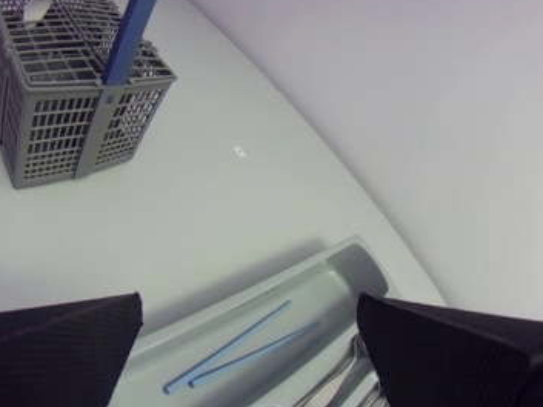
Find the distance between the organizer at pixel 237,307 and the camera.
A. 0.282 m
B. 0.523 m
A
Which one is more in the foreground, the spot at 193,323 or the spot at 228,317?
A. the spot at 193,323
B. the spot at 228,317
A
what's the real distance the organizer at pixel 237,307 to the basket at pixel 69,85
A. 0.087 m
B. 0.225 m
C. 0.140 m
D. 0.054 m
B
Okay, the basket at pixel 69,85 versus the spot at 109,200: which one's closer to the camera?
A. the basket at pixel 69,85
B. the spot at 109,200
A
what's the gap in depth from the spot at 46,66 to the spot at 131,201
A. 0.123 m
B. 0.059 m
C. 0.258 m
A
